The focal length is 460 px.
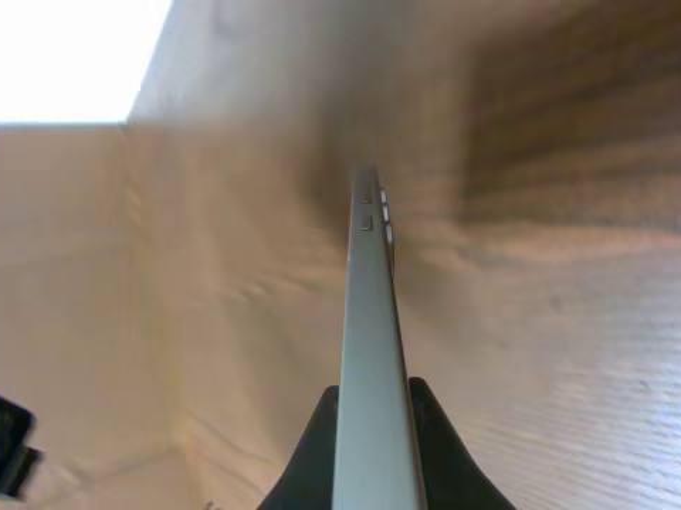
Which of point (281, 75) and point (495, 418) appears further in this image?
point (281, 75)

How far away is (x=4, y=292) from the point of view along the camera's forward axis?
75.9 cm

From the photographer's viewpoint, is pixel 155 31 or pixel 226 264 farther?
pixel 155 31

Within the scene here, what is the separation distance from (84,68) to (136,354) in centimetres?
47.7

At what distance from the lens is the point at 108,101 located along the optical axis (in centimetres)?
78.0

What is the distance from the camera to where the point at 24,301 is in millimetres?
770

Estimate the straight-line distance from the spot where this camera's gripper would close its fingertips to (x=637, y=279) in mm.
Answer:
117

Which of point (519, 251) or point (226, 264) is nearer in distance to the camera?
point (519, 251)

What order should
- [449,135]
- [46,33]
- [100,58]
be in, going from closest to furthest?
[449,135]
[46,33]
[100,58]

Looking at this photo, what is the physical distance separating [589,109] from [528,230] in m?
0.052

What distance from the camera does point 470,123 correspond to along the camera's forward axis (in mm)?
203

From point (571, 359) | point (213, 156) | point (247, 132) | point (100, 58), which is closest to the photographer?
point (571, 359)

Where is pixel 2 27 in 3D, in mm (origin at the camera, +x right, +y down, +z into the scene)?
(-392, -265, 549)

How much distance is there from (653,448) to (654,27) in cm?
14.3

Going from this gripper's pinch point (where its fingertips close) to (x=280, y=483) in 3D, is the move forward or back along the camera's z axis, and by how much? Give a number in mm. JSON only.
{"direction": "back", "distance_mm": 33}

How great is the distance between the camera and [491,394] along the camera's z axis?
218 millimetres

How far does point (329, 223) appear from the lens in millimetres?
318

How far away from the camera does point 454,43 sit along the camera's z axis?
20.4cm

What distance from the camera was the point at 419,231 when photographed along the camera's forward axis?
0.801 ft

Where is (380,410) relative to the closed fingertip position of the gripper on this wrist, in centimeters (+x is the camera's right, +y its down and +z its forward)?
(0.2, -0.9, -2.0)

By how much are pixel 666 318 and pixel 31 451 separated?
0.909 feet

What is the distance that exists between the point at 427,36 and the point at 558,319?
0.143m

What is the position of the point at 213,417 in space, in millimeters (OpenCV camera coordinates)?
(-179, 230, 661)

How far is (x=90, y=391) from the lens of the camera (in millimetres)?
801

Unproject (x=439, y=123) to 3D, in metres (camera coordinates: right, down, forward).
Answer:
(0.048, -0.063, 0.219)

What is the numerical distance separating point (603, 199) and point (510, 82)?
0.200 feet

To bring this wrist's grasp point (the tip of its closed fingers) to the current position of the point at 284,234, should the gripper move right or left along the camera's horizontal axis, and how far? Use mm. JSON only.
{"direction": "left", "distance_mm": 50}
